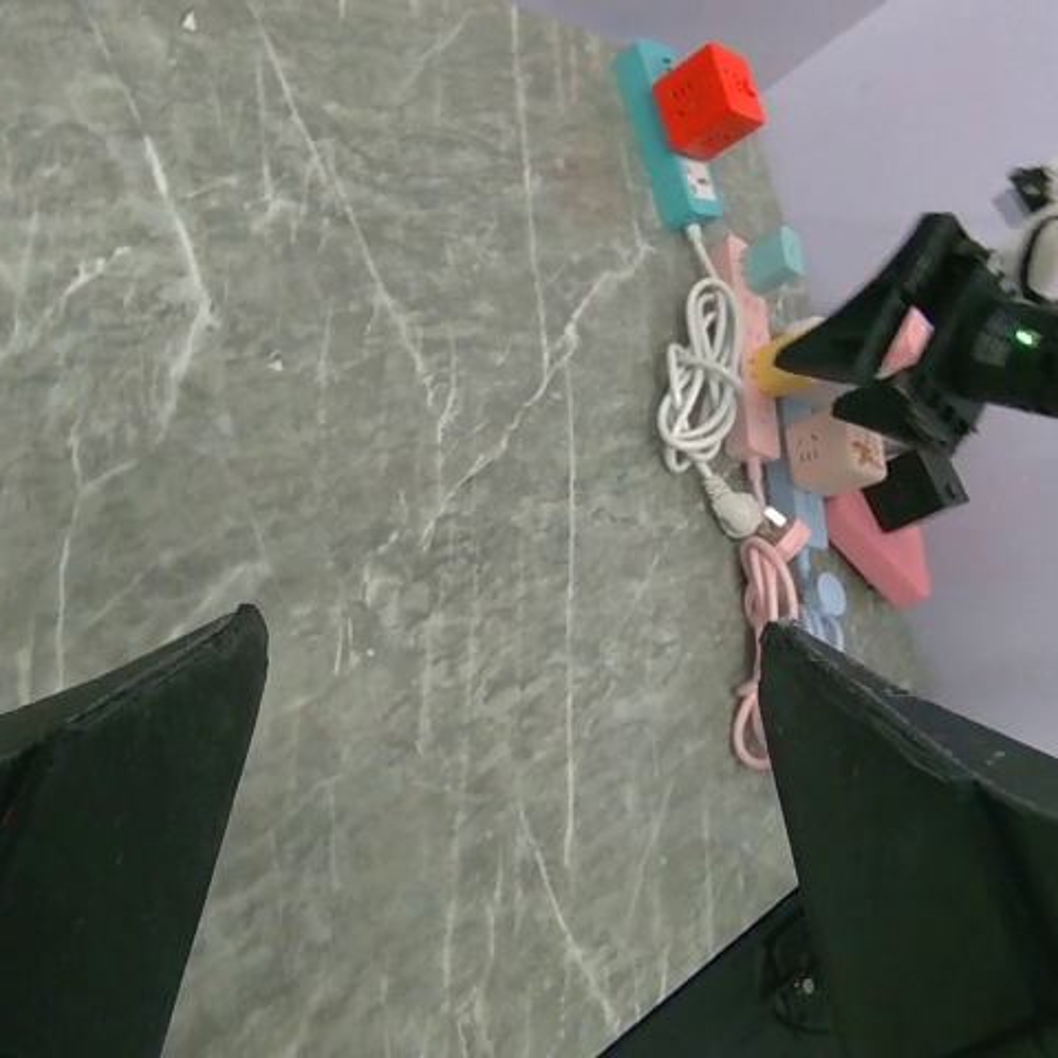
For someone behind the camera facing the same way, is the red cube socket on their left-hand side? No
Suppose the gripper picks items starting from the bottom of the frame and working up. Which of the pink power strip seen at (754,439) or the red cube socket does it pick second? The red cube socket
